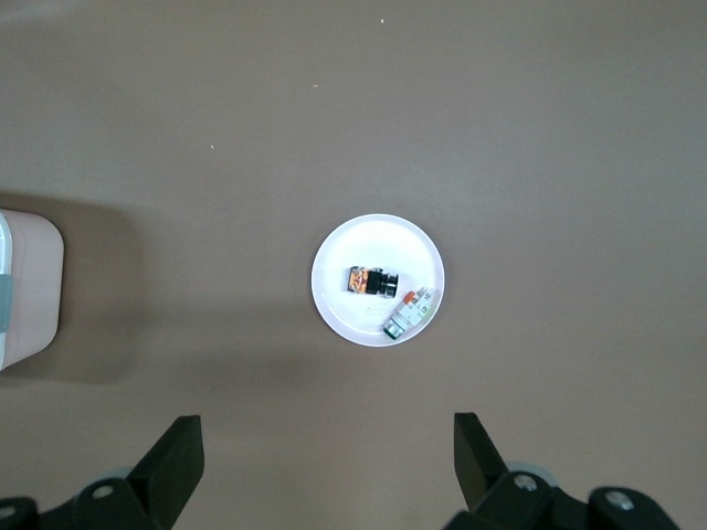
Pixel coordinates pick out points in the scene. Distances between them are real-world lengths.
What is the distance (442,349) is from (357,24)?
1.550ft

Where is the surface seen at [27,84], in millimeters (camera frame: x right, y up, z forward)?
(-457, 254, 589)

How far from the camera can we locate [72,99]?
59.1cm

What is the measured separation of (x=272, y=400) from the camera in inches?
24.35

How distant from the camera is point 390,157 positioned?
600 mm

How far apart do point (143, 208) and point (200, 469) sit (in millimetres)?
540

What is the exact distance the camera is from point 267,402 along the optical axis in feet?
2.030

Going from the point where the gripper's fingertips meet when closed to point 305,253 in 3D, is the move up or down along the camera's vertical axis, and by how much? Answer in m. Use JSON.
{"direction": "up", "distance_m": 0.079}

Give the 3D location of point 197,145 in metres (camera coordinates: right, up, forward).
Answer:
(-0.223, 0.171, 0.597)

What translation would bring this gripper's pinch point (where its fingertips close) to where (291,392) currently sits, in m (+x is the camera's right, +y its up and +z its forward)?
(-0.083, -0.122, 0.454)

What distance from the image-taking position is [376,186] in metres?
0.603

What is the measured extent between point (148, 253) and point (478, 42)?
0.551 m

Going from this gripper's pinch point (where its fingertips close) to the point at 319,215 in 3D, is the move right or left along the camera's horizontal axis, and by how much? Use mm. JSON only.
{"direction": "left", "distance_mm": 40}

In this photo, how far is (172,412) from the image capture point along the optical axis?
0.618m

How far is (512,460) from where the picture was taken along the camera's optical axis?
24.68 inches

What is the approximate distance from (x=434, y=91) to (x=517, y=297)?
12.42 inches

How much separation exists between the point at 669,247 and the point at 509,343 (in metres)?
0.270

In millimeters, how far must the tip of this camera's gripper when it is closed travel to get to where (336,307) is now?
444

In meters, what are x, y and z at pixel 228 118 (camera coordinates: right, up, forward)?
(-0.179, 0.207, 0.595)

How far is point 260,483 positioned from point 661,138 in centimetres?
76.3

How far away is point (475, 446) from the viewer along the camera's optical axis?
12.4 centimetres

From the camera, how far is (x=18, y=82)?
0.589 m
